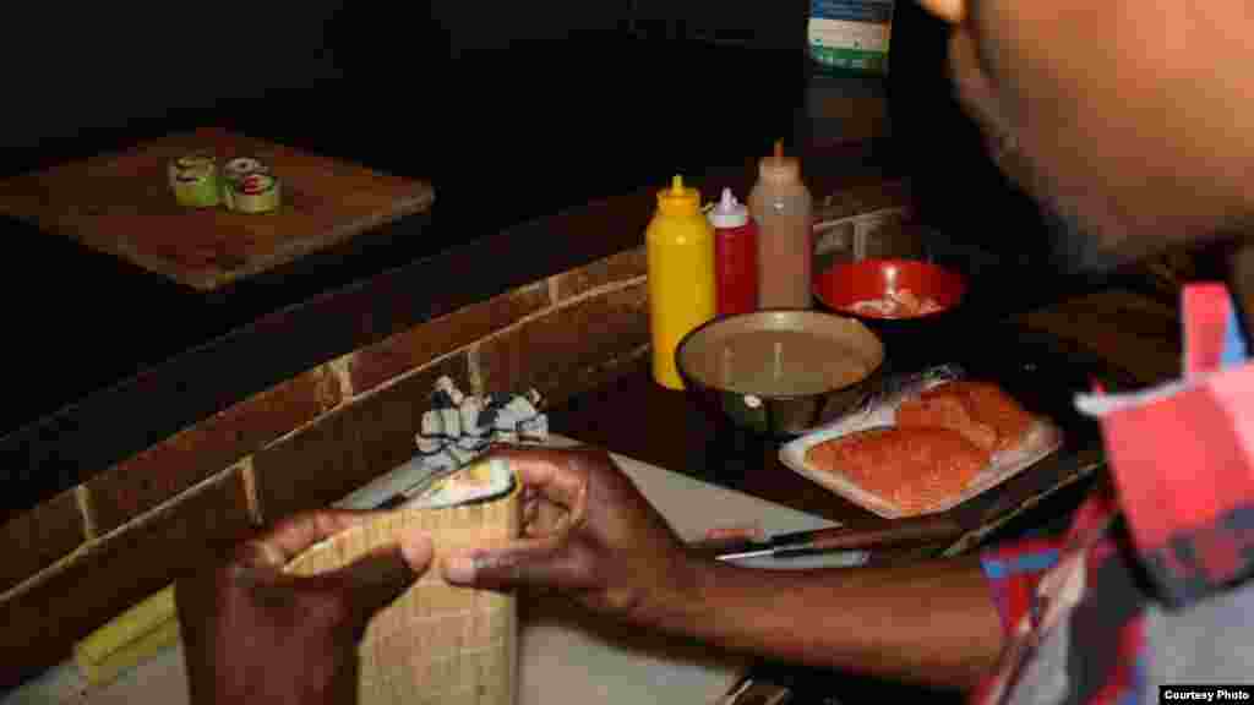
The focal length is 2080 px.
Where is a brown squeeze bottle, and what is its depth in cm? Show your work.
Position in the image: (783, 234)
Edges: (778, 142), (786, 307)
Apparent span = √((786 - 778)² + (307 - 142)²) = 165 px
Physical span ≈ 17.5 cm
Distance from the camera = focal length × physical span / apparent span = 2080 × 17.5 / 165 = 220.6 cm
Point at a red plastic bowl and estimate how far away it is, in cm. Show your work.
Position in the image: (886, 282)
Edges: (814, 288), (965, 284)
Apparent span = √((965 - 814)² + (288 - 284)²) = 151 px
Physical span ≈ 16.8 cm
Distance from the camera = focal length × physical span / apparent span = 2080 × 16.8 / 151 = 231.4 cm
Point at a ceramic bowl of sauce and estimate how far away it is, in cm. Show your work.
Position in the image: (780, 366)
Edges: (680, 371), (883, 361)
Apparent span = √((883 - 680)² + (371 - 361)²) = 203 px
Physical span ≈ 20.7 cm
Distance from the camera = focal length × physical span / apparent span = 2080 × 20.7 / 203 = 212.1 cm
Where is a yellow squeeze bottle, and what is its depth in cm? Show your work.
Position in the image: (677, 273)
Edges: (670, 387), (682, 179)
Apparent span = √((682 - 670)² + (387 - 179)²) = 208 px
Physical span ≈ 21.5 cm
Distance from the camera = focal length × physical span / apparent span = 2080 × 21.5 / 208 = 215.0 cm
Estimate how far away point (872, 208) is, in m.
2.508
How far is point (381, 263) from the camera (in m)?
2.010
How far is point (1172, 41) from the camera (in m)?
1.332
